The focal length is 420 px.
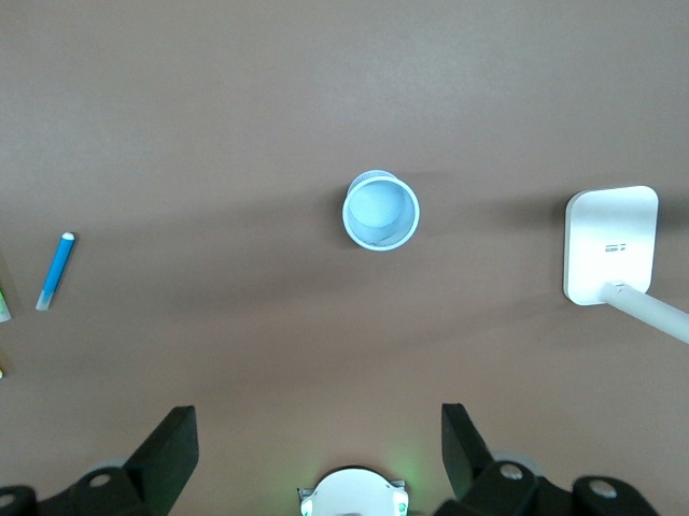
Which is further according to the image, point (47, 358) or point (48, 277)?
point (47, 358)

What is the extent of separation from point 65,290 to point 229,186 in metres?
0.306

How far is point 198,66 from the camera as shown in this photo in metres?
0.534

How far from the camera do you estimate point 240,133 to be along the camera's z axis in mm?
558

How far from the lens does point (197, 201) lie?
23.00 inches

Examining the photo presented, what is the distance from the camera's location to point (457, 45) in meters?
0.526

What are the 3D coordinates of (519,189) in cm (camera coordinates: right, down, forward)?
(23.9, -9.7, 57.7)

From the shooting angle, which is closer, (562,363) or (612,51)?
(612,51)

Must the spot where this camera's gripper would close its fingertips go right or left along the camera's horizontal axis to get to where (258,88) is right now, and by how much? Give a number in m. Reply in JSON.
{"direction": "left", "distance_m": 0.104}

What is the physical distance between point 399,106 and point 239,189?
245 millimetres

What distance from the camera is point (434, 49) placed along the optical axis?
1.729ft

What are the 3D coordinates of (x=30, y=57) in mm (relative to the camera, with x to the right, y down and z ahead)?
(-408, -261, 533)

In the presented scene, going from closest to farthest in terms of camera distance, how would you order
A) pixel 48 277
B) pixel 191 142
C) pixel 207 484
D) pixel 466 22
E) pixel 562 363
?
pixel 466 22 → pixel 191 142 → pixel 48 277 → pixel 562 363 → pixel 207 484

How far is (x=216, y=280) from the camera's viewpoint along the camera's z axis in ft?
2.026

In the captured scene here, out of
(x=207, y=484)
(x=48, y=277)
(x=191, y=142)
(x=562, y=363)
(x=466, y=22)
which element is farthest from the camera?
(x=207, y=484)

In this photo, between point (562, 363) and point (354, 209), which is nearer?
point (354, 209)

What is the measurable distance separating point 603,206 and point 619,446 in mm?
426

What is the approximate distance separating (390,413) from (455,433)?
591 mm

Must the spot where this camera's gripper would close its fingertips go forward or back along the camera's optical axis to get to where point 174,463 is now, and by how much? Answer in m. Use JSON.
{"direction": "back", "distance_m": 0.034}

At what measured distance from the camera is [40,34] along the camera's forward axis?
0.525m

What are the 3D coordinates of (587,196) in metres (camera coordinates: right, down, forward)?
(0.328, -0.087, 0.565)

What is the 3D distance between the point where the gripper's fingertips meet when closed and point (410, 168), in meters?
0.456

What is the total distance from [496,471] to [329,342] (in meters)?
0.551

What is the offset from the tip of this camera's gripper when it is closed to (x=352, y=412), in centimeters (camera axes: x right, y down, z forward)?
(2.0, 19.1, 51.8)

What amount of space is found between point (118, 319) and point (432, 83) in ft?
1.874

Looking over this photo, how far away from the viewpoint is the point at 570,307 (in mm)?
627

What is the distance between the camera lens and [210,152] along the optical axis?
56.5 centimetres
